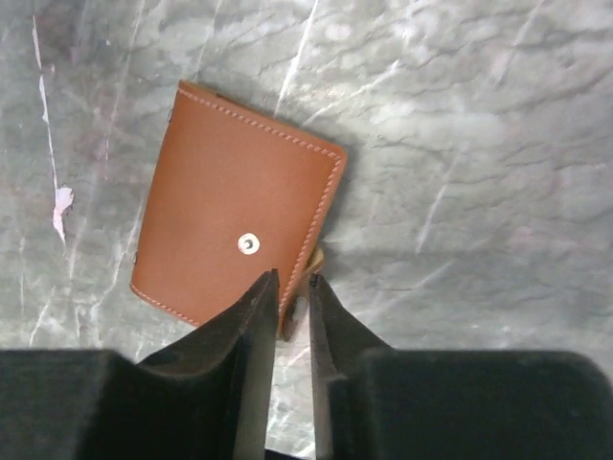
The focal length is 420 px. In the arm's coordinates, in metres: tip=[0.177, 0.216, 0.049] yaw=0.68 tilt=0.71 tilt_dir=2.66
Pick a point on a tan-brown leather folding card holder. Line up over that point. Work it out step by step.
Tan-brown leather folding card holder: pixel (219, 211)
Where the gripper would land: (320, 255)
Gap right in the image ≈ -0.043 m
Gap up in the image ≈ 0.019 m
Image right, in the arm's axes = (cos(yaw), sin(yaw)) = (cos(0.68), sin(0.68)) = (0.778, 0.629)
Image up, in the arm's axes = (-sin(yaw), cos(yaw)) = (-0.629, 0.778)
Move = gap right × image right + gap up × image up = -0.043 × (0.778, 0.629) + 0.019 × (-0.629, 0.778) = (-0.045, -0.012) m
Goal = tip + move = (0.177, 0.216) + (-0.045, -0.012) = (0.132, 0.204) m
Distance to move = √((-0.045)² + (-0.012)²) = 0.047 m
Lined up before the move (within 0.02 m)? 0.047 ≥ 0.02, so no
